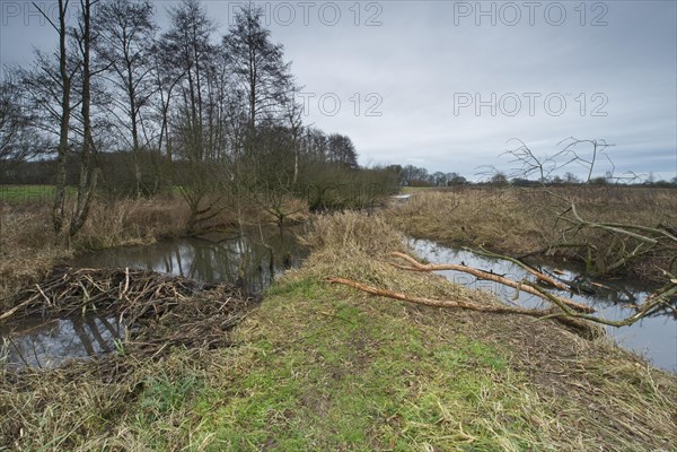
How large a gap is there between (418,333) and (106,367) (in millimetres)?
3263

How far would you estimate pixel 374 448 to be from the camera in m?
2.01

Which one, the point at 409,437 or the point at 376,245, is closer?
the point at 409,437

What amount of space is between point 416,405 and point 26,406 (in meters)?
3.03

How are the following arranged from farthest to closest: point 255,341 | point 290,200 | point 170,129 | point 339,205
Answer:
1. point 339,205
2. point 290,200
3. point 170,129
4. point 255,341

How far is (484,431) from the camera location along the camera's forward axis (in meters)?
2.05

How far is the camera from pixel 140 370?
110 inches

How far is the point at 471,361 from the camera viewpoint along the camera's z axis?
9.55 feet

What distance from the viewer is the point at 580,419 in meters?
2.17

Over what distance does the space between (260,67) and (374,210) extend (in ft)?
35.6

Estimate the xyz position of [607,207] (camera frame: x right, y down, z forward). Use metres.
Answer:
(7.68, -0.53, 8.60)

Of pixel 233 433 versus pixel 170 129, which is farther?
pixel 170 129

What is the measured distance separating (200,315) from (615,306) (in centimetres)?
767

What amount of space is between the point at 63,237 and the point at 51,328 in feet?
19.7

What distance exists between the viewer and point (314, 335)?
3.59 m

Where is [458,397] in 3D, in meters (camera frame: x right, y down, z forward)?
(0.95, 1.35, 2.38)

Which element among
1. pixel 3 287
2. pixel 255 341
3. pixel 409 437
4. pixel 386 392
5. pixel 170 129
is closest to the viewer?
pixel 409 437

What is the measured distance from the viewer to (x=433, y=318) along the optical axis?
3.91m

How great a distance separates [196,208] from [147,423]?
11.9m

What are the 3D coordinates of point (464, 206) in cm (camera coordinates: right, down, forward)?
(638, -100, 1528)

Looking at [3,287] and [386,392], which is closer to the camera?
[386,392]

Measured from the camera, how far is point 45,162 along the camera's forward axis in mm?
12625

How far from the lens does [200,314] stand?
14.8ft
